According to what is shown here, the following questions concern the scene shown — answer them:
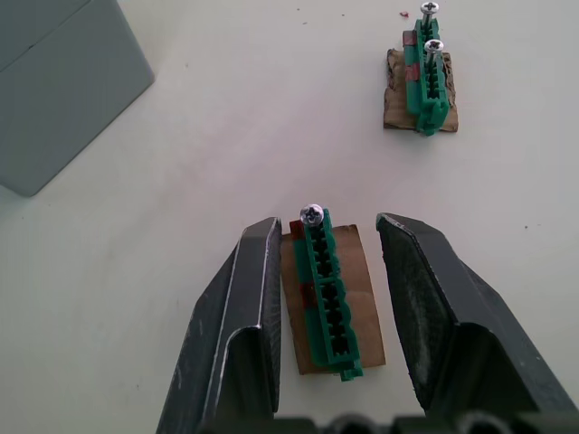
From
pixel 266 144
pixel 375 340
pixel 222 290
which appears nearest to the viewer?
pixel 222 290

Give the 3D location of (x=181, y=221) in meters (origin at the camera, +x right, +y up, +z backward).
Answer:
(-0.040, -0.002, -0.130)

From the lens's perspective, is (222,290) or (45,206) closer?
(222,290)

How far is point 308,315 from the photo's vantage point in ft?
0.331

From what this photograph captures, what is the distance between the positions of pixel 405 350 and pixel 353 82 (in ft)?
0.369

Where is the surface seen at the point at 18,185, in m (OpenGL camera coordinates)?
(-0.104, 0.011, -0.133)

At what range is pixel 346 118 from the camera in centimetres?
14.4

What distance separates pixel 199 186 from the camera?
135mm

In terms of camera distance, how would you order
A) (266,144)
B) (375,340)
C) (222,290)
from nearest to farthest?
(222,290) < (375,340) < (266,144)

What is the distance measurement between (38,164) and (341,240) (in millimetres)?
119

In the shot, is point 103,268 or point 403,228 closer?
point 403,228

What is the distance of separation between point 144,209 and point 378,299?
0.298ft

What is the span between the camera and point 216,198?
132mm

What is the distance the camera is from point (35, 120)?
0.125 m

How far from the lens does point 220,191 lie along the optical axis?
0.133 meters

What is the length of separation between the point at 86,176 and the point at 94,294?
5.1cm

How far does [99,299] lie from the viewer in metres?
0.120

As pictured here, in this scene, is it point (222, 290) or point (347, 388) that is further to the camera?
point (347, 388)

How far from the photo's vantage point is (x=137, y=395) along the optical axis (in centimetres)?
10.6

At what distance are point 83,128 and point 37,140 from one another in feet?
0.059

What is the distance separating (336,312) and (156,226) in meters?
0.074

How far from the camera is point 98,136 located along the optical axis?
15.1 cm

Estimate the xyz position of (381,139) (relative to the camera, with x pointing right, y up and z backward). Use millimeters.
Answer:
(35, 29, -139)
